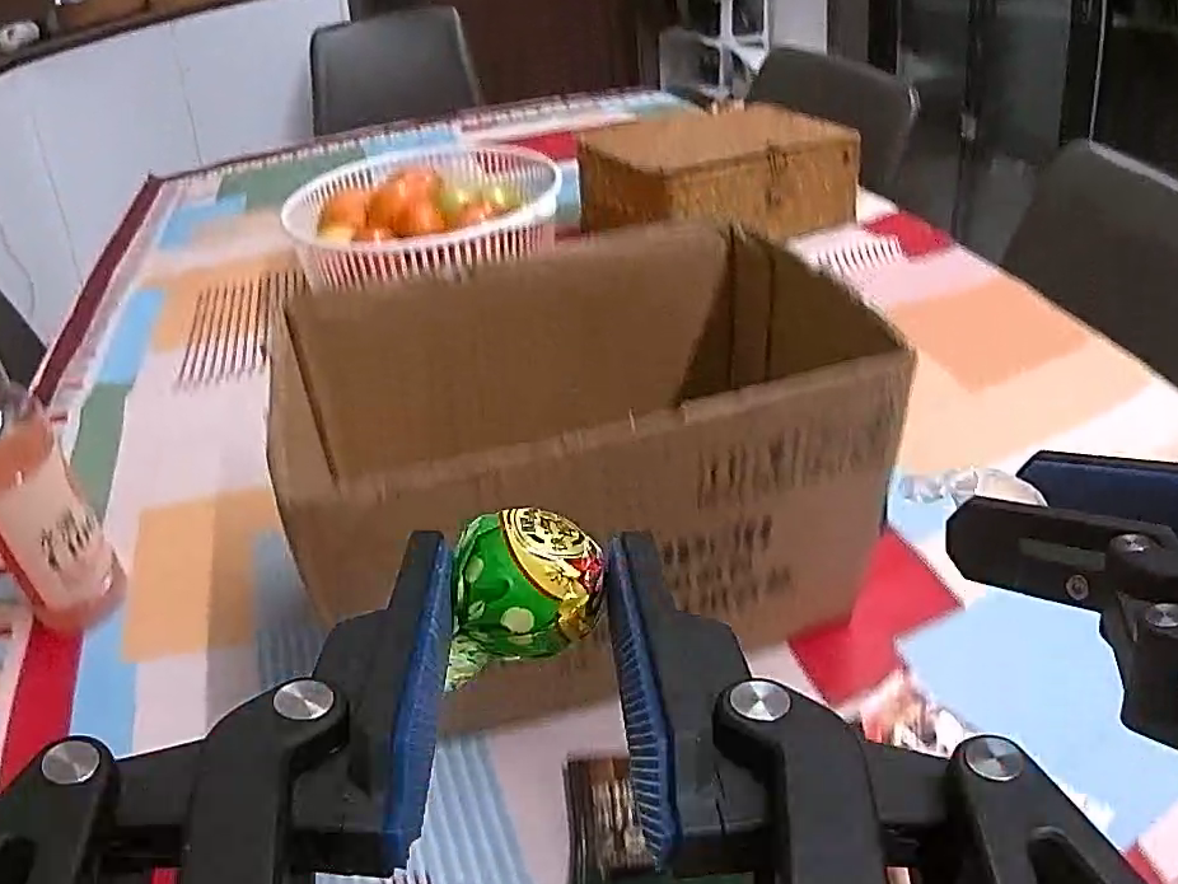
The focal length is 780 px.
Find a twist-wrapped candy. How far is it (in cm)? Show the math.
Pixel: (527, 567)
Endpoints: (523, 659), (531, 508)
Apparent span = sqrt((531 - 523)**2 + (659 - 508)**2) = 151 px
True span ~ 2.4 cm
Depth = focal length * true span / apparent span = 780 * 2.4 / 151 = 12.4 cm
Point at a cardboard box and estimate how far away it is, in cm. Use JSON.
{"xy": [775, 171], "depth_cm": 67.1}
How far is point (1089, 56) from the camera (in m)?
1.185
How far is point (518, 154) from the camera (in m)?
0.772
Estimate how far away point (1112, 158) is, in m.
0.608
